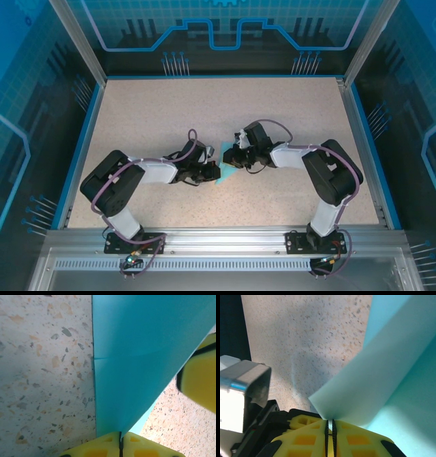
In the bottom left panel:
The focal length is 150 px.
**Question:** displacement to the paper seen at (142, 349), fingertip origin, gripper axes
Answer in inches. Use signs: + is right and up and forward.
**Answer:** [0.5, 1.9, 1.3]

